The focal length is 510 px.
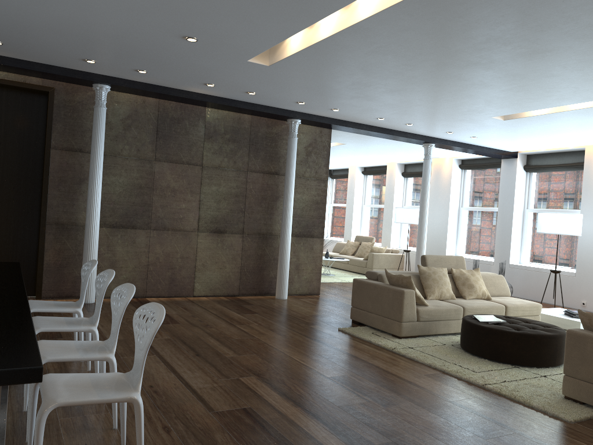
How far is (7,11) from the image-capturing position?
461 cm

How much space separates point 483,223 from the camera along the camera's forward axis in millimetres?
11836

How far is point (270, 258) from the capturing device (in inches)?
333

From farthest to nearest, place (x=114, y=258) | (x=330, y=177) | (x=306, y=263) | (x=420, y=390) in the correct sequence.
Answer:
(x=330, y=177) → (x=306, y=263) → (x=114, y=258) → (x=420, y=390)

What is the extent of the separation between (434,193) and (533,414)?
936cm

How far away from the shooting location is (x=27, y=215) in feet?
22.6

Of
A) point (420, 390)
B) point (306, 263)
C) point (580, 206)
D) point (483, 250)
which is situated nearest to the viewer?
point (420, 390)

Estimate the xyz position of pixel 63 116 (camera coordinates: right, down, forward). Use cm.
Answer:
(-311, -142, 684)

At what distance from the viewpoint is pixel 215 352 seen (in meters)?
4.90

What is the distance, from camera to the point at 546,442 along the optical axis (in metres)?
3.32

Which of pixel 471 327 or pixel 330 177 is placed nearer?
pixel 471 327

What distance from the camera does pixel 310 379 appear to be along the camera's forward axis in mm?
4281

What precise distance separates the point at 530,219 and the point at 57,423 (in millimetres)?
10063

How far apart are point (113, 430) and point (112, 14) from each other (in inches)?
135

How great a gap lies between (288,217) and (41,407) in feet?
20.2

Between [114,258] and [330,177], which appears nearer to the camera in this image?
[114,258]

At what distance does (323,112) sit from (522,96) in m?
2.93

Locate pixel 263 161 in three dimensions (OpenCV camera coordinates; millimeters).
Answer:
(-531, -991, 8330)

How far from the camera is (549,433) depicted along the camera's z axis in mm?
3487

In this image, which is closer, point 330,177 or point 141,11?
point 141,11

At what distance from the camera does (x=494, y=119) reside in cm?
763

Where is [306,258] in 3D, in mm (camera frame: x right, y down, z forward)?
(164, 621, 8805)

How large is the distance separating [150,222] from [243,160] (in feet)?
5.72
